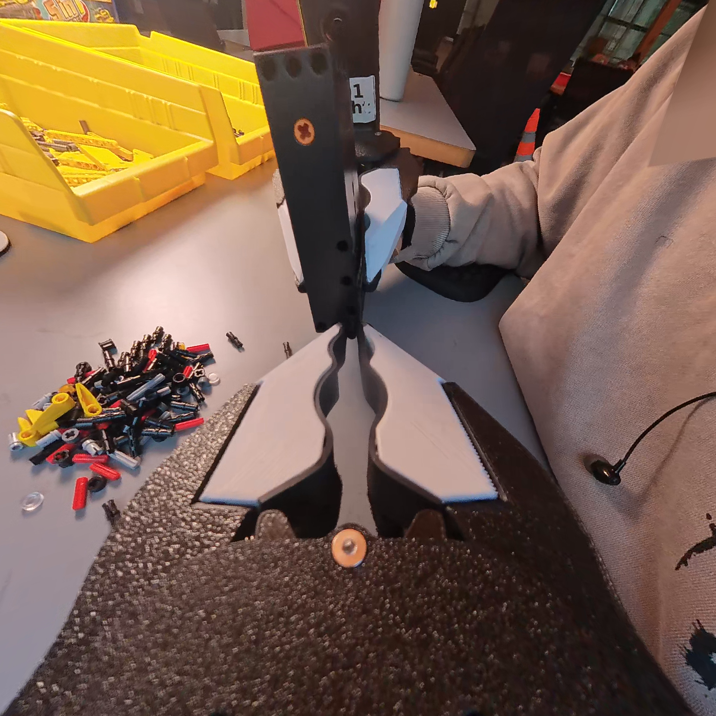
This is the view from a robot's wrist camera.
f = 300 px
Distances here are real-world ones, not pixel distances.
What's the length of the vector from point x=544, y=574 to point x=162, y=261? Answer in a sentence. -> The distance of point x=544, y=574 from point x=162, y=261 is about 35.2 centimetres.
Which object lies further away from the lens, point x=107, y=477 or point x=479, y=373? Answer in a sentence. -> Out of point x=107, y=477 and point x=479, y=373, the one further from the camera is point x=479, y=373.
If I'm looking through this camera, how far away is point x=324, y=455? Answer in a sentence. -> Measured from the camera, point x=324, y=455 is 7.3 centimetres away.
